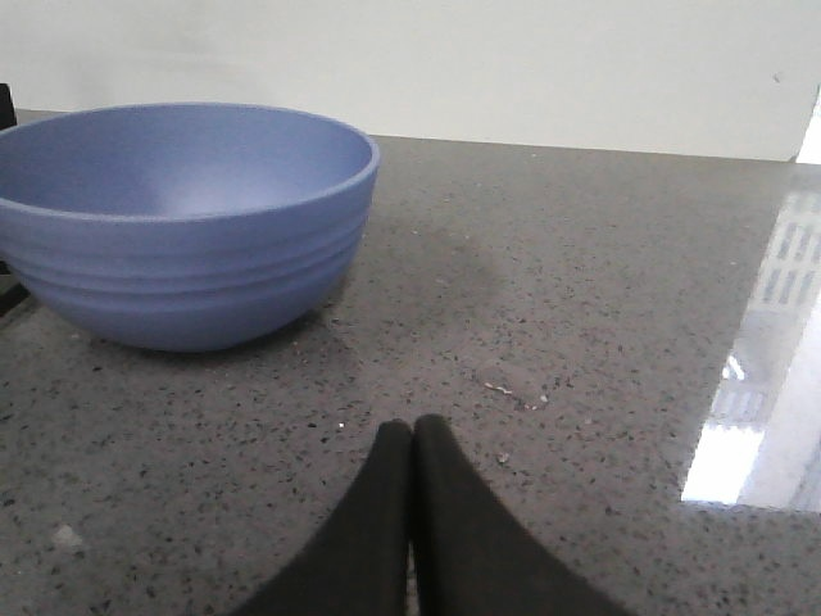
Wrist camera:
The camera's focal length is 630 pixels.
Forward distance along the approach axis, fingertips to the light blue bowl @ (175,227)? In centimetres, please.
8.0
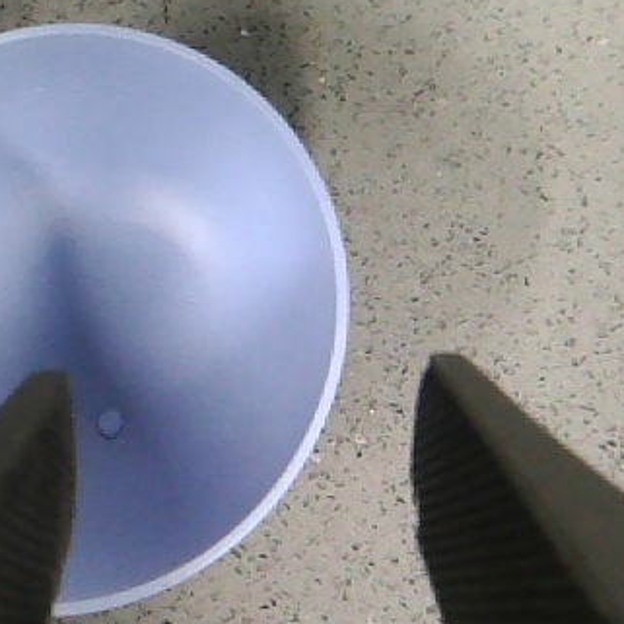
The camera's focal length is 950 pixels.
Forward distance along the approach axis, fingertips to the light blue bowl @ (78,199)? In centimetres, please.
18.7
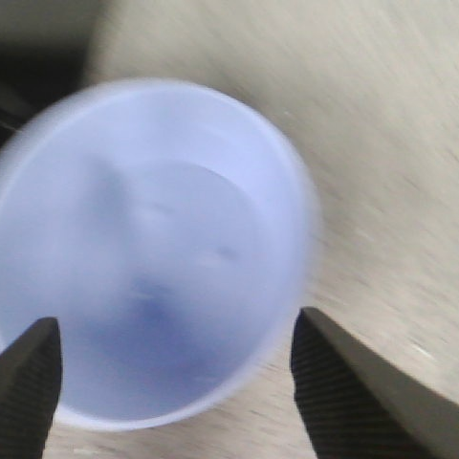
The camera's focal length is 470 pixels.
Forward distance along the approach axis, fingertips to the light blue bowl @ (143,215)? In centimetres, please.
15.1
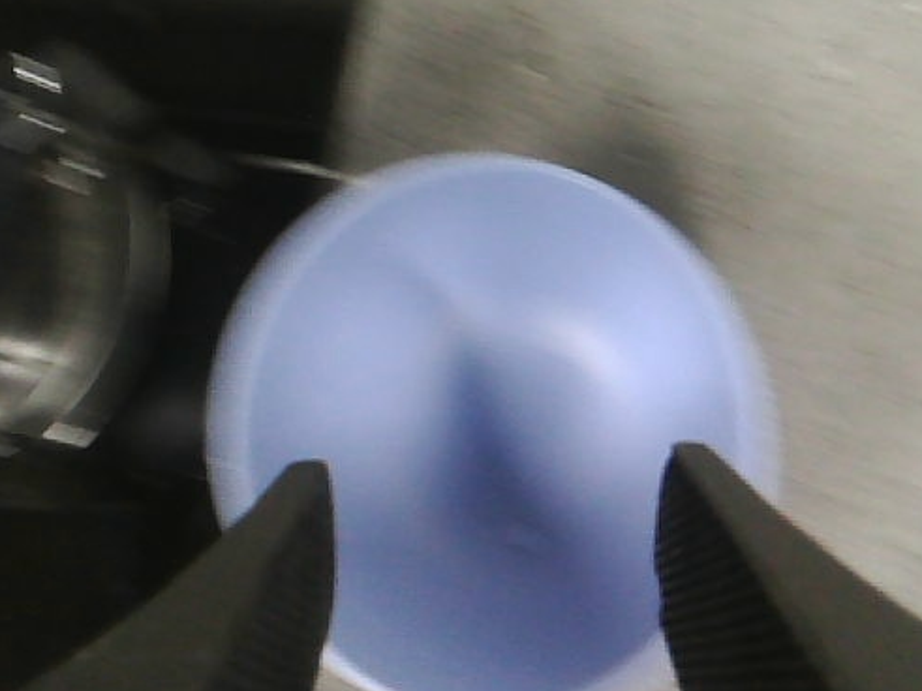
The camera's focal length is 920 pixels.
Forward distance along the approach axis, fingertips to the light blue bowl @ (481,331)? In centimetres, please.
18.7
